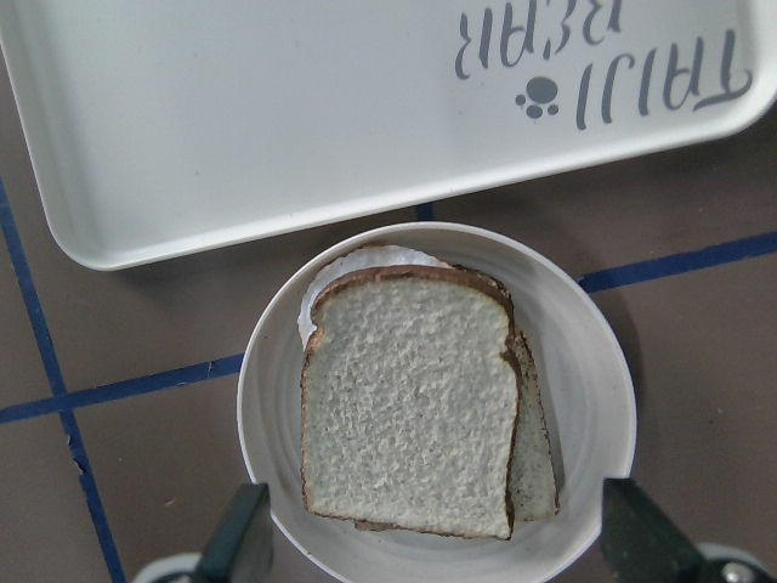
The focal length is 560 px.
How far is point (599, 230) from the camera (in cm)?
28.0
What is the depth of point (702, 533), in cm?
29.3
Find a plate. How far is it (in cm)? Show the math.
Position in the image: (580, 363)
Edge pixels: (238, 402), (634, 402)
Span in the image = 634 - 238 = 396 px
Real span: about 19.6 cm
Distance from the camera = focal length * real span / span in the image = 560 * 19.6 / 396 = 27.7 cm
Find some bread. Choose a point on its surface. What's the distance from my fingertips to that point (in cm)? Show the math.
Where the fingertips would meet: at (433, 498), depth: about 16.0 cm
Bread: at (410, 375), depth: about 26.0 cm
Forward = object depth - fingertip depth = 26.0 - 16.0 = 10.0 cm
Right of the fingertips: about -0.4 cm
Down from the fingertips: about -1.9 cm
Distance = sqrt(forward^2 + right^2 + down^2) = sqrt(10.0^2 + (-0.4)^2 + (-1.9)^2) = 10.2 cm
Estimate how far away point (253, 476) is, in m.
0.30
